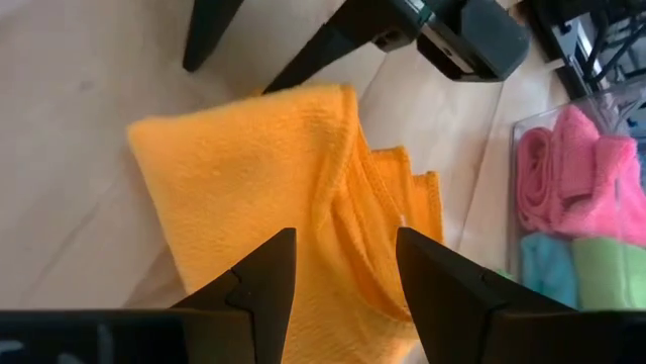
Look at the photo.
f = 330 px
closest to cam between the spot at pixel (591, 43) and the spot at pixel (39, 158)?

the spot at pixel (39, 158)

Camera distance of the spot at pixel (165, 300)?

134 millimetres

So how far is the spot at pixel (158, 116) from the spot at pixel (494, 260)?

284 millimetres

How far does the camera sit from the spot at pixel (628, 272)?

245 millimetres

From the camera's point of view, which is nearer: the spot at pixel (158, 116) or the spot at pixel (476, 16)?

the spot at pixel (476, 16)

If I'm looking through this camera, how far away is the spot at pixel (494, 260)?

287 millimetres

